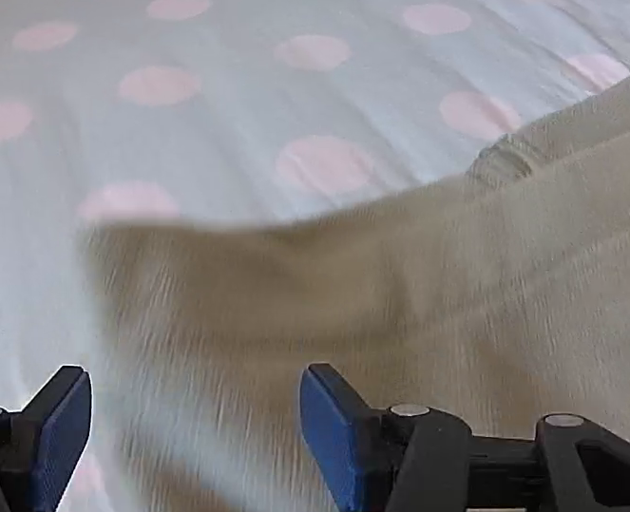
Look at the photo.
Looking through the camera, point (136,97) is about 55 cm away.
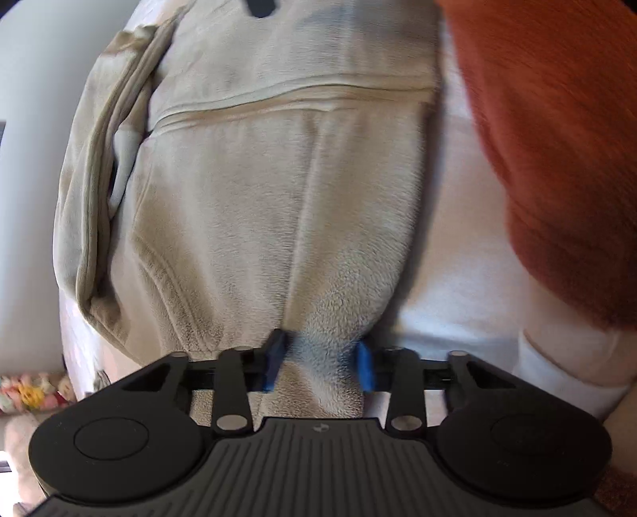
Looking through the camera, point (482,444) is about 5 cm away.
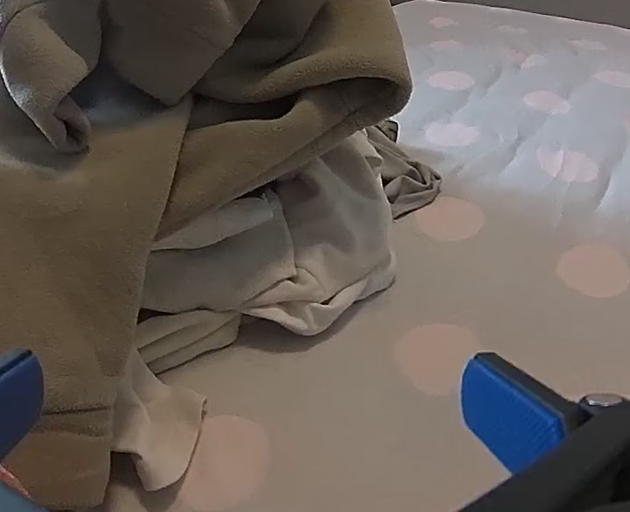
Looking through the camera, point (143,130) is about 46 cm away.
